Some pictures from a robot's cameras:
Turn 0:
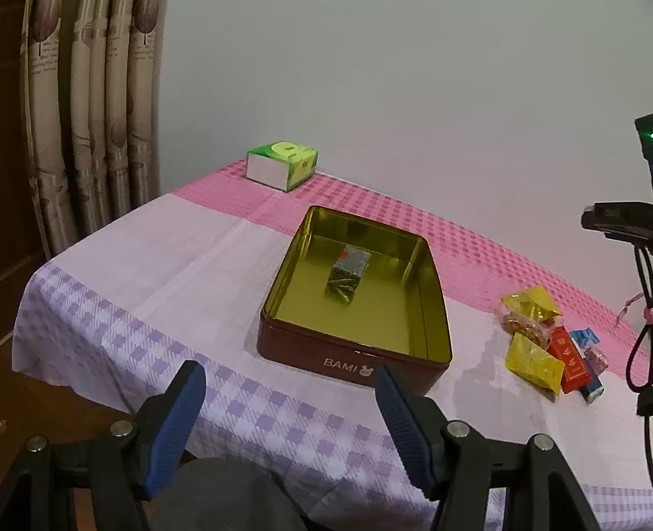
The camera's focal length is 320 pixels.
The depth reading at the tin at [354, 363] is 10.2 in.
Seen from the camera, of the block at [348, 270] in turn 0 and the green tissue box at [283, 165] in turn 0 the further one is the green tissue box.
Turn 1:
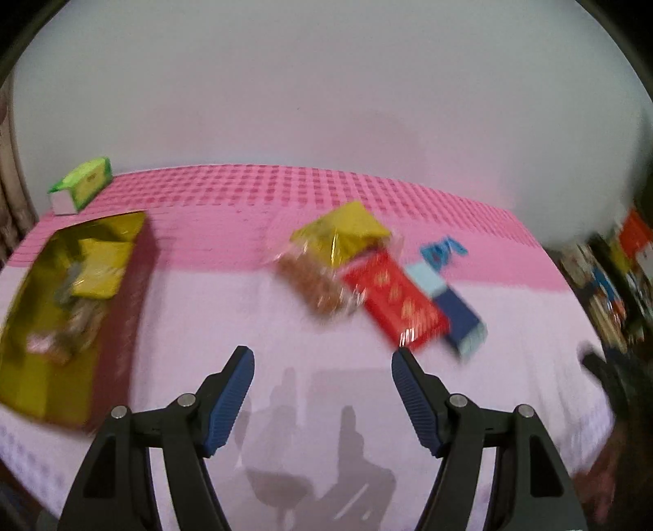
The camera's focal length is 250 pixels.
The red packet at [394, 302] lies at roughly 9.1 in from the camera.
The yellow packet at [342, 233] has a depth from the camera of 10.6 in.
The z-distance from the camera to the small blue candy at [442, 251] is 11.7 in.
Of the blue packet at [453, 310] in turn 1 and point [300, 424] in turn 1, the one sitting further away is the blue packet at [453, 310] in turn 1.
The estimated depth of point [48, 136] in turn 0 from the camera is 18.6 in.
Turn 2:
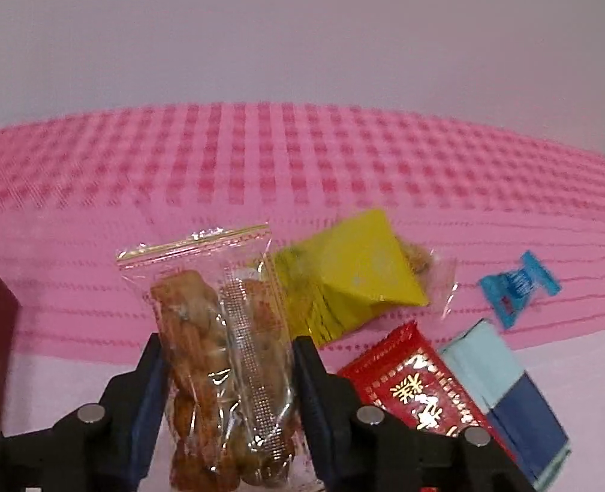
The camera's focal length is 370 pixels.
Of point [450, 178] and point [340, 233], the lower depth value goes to point [340, 233].
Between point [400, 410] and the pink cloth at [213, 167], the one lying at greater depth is the pink cloth at [213, 167].
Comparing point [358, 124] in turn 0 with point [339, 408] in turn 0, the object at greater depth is point [358, 124] in turn 0.
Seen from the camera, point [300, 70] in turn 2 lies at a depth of 14.7 in.
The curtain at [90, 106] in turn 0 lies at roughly 21.9 in from the camera.
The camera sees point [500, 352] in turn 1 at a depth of 8.8 in.
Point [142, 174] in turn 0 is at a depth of 32.5 in.
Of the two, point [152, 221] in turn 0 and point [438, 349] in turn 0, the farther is point [152, 221] in turn 0.
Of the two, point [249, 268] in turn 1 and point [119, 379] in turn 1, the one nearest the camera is point [119, 379] in turn 1.
